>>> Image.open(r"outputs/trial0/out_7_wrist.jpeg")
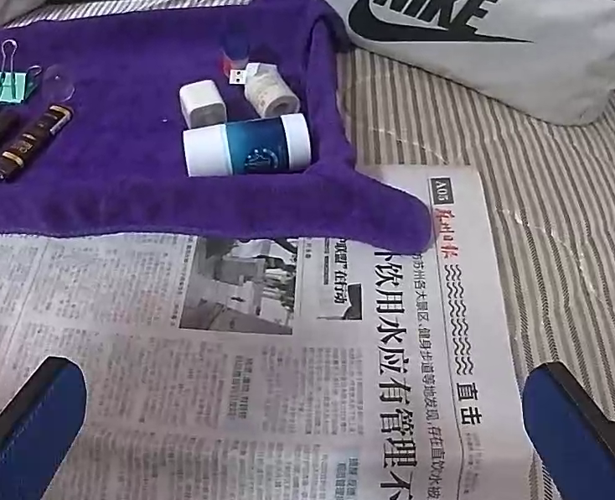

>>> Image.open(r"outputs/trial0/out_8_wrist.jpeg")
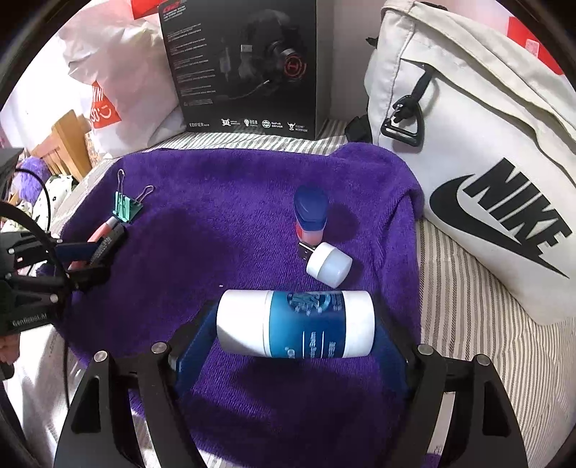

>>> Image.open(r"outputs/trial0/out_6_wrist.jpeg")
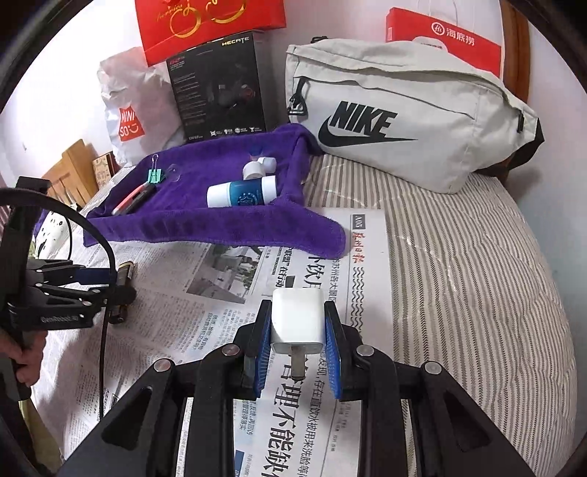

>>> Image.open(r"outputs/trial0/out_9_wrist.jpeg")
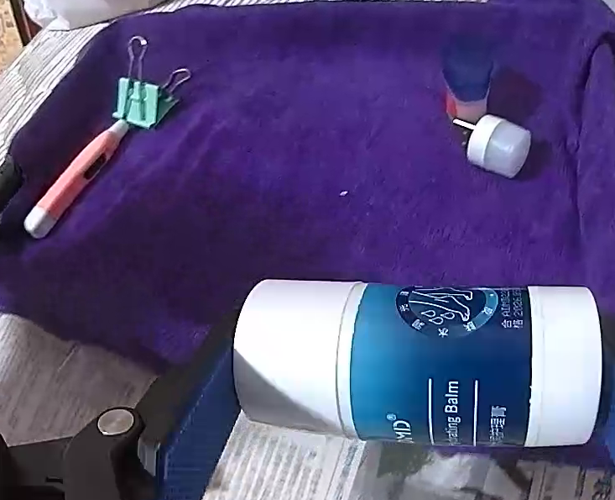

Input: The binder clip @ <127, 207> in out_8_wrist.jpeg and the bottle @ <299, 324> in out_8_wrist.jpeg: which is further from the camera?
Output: binder clip
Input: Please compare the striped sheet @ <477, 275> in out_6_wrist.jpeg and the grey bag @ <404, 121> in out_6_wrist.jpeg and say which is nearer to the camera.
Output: striped sheet
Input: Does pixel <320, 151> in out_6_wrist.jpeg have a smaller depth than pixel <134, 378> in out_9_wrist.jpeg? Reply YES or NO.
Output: NO
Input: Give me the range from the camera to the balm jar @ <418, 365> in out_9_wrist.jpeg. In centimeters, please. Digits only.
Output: 9.5
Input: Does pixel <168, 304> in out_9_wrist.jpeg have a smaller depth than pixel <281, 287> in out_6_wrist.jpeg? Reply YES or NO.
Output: NO
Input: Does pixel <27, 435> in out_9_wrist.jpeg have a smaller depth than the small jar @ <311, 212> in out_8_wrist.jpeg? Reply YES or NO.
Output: NO
